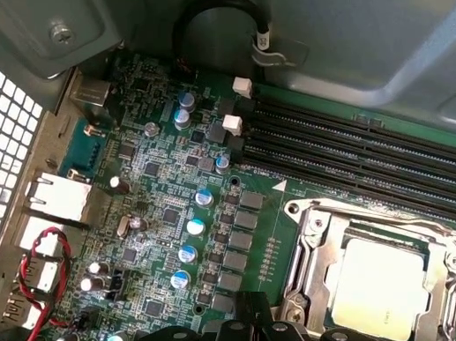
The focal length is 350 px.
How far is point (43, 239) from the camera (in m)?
0.145
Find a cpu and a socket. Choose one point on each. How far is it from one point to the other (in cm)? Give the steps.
Cpu: pixel (380, 287), depth ≈ 16.3 cm
Socket: pixel (307, 259), depth ≈ 16.7 cm
Gap in the image plane ≈ 3.6 cm
Depth gap = 16.7 - 16.3 = 0.4 cm
Distance = sqrt(gap in the image plane^2 + depth gap^2) = sqrt(3.6^2 + 0.4^2) = 3.6 cm
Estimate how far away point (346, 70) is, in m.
0.167
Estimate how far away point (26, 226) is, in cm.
14.6
